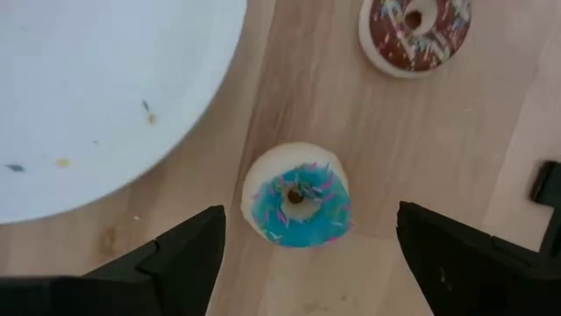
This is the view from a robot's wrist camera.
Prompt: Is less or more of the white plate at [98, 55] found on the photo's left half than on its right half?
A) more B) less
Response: A

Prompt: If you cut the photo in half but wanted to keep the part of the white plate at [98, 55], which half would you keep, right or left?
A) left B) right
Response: A

